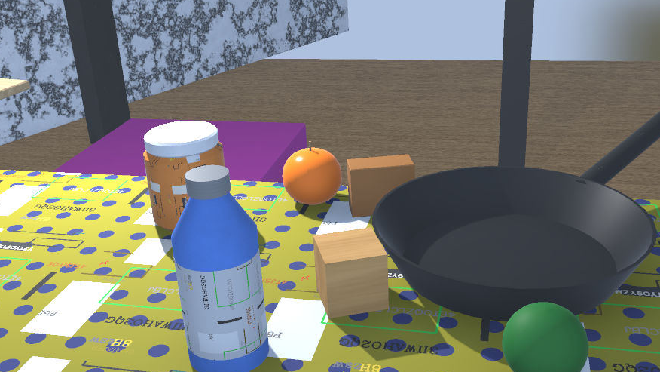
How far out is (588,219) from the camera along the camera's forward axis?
0.702 meters

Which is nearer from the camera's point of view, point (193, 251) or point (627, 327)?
point (193, 251)

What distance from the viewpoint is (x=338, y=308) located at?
1.955 feet

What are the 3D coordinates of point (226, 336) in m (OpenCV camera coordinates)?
(-0.073, 0.106, 0.521)

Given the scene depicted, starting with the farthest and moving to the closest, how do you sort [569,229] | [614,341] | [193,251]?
[569,229] > [614,341] > [193,251]

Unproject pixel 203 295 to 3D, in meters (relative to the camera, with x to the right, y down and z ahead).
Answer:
(-0.087, 0.075, 0.509)

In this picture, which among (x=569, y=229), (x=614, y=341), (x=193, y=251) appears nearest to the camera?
(x=193, y=251)

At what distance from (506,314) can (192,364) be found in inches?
9.51

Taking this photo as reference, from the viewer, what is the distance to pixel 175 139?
727 millimetres

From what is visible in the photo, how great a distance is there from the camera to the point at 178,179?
2.378 feet

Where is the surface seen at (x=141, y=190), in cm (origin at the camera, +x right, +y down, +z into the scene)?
(-22.0, 0.5, 86.2)

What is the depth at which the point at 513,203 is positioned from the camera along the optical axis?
2.451ft

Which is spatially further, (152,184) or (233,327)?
(152,184)

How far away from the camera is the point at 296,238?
0.729 meters

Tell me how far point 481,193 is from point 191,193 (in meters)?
0.355

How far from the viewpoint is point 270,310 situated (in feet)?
2.012

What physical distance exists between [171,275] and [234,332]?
17.4 cm

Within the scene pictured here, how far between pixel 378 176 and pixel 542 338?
0.305 m

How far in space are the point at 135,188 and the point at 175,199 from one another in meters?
0.154

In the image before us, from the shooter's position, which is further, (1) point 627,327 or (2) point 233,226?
(1) point 627,327

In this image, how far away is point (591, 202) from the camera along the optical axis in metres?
0.705

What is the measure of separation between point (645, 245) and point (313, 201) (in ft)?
1.077

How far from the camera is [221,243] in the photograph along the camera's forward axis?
19.55 inches
